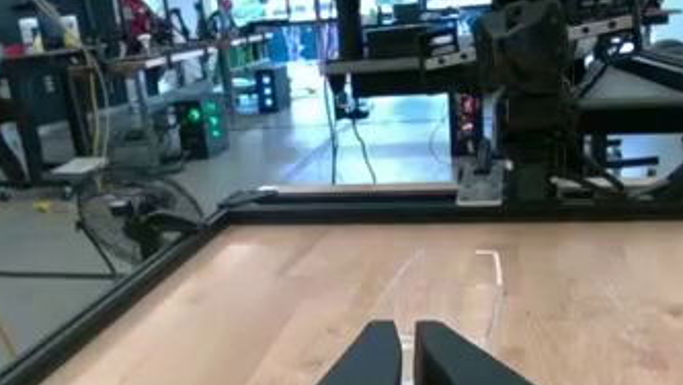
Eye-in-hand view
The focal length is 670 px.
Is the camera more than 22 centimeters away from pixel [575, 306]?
yes
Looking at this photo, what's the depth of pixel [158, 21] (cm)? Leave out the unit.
489.1
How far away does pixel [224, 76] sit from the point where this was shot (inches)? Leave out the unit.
200.0
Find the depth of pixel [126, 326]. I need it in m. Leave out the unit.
0.568
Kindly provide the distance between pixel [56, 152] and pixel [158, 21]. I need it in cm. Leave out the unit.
120.3
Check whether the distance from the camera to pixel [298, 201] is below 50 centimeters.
no
